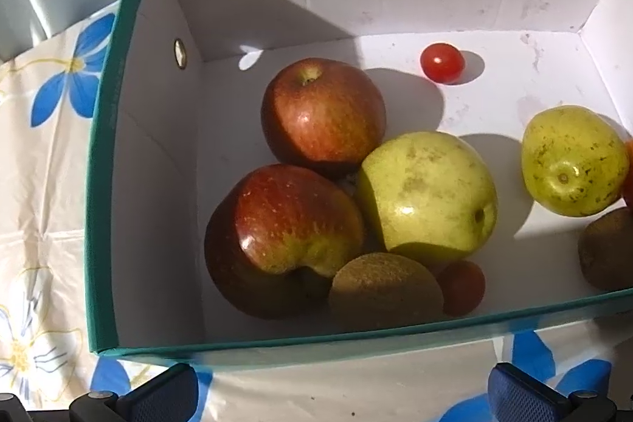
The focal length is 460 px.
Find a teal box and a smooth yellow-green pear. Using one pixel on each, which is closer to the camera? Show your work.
Teal box: pixel (461, 324), depth ≈ 12.1 cm
Smooth yellow-green pear: pixel (425, 196), depth ≈ 18.5 cm
Comparison: 12.1 < 18.5
Answer: teal box
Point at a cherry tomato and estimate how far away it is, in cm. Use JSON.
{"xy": [463, 286], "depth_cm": 21.0}
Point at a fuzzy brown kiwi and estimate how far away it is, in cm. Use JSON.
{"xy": [385, 290], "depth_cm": 16.7}
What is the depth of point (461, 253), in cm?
19.6
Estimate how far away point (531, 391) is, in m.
0.109
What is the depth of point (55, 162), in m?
0.263
